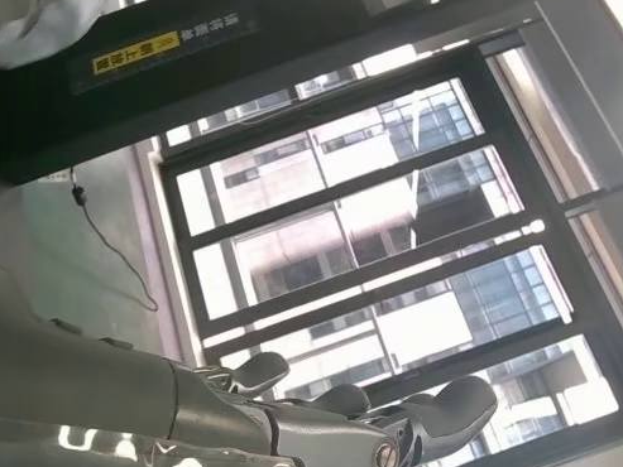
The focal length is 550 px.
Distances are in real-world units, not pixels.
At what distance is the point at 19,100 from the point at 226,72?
200mm

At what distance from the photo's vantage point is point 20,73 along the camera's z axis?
539 mm

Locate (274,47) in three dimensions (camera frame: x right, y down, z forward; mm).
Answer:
(-31, -166, 499)

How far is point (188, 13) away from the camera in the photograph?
527 millimetres

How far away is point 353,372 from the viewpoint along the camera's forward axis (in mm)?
2989

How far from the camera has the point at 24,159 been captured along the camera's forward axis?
516mm

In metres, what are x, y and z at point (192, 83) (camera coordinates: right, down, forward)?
(-0.105, -0.133, 0.500)

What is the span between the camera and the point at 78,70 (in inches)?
20.66

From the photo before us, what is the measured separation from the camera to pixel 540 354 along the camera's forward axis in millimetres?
2719

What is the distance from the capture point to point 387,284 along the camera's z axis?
10.011 ft

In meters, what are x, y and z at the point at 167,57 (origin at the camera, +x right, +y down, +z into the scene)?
(-0.130, -0.160, 0.512)

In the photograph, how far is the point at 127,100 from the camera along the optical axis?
50.5 cm

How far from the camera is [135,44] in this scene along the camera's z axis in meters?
0.522
